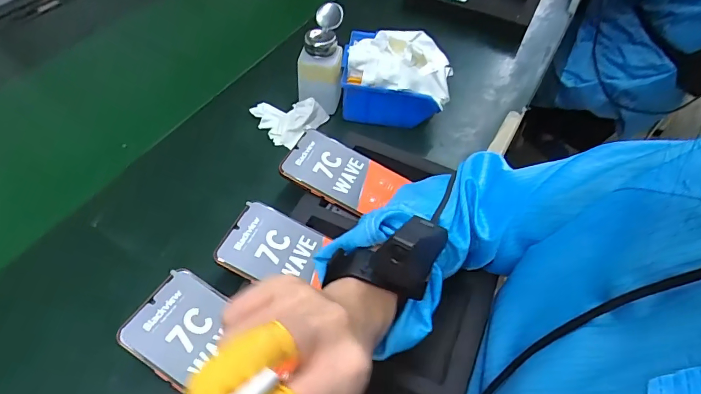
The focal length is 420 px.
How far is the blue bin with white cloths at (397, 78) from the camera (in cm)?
57.8
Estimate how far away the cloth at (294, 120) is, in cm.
57.2
